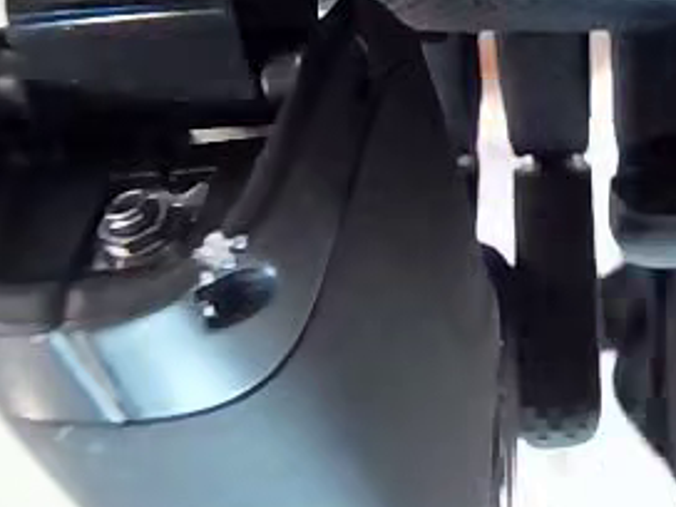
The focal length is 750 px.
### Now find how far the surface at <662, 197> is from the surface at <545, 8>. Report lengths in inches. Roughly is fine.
Approximately 2 in.

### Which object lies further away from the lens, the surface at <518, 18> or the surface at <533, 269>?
The surface at <533, 269>.

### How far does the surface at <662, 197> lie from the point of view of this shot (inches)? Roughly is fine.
Approximately 5 in.

